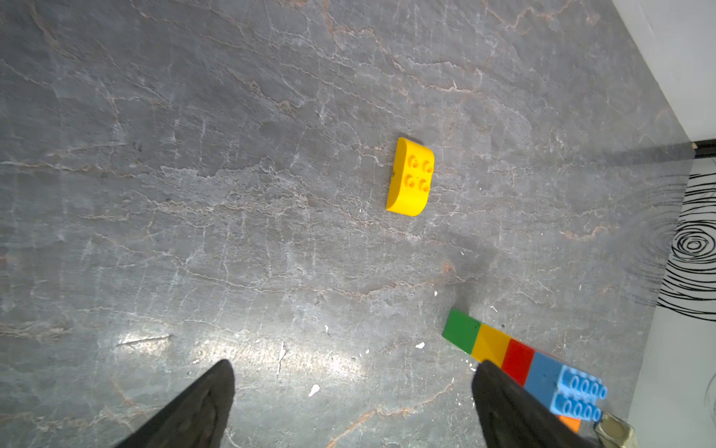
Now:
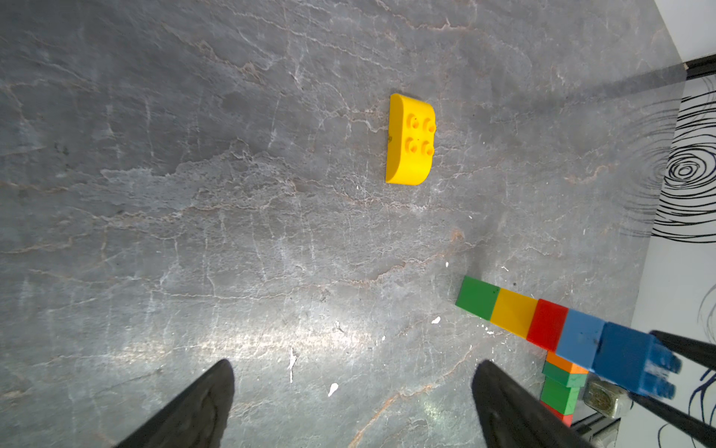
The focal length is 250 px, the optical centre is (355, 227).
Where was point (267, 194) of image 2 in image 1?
[283, 204]
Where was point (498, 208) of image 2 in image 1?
[490, 249]
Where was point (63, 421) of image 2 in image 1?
[88, 362]
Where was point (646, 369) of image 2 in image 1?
moved
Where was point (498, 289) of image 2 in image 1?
[479, 324]
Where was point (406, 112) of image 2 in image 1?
[408, 153]
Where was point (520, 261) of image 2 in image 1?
[510, 305]
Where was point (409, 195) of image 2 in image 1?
[406, 224]
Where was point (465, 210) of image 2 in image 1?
[458, 246]
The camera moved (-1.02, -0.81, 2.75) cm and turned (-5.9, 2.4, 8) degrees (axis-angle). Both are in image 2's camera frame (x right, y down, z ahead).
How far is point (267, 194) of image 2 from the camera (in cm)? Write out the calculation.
Same point in image 1: (283, 204)
Lens distortion: small
Corrected for the turn = (283, 204) rotated by (5.9, -2.4, -8) degrees = (266, 189)
Parallax in y = 189 - 194 = -5 px, too small to triangulate
Depth by eye: about 16.1 cm
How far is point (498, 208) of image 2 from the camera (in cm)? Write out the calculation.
Same point in image 1: (490, 249)
Lens distortion: small
Corrected for the turn = (490, 249) rotated by (5.9, -2.4, -8) degrees = (477, 205)
Parallax in x = 477 - 498 = -21 px
Pixels from centre = 477 - 355 = 122 px
Depth = (focal length * move right - pixels from centre * move ahead) / parallax = (250 * (-1.02) - 122 * 2.75) / (-21) = (-255 - 335.5) / (-21) = -590.5 / (-21) = 28.1 cm
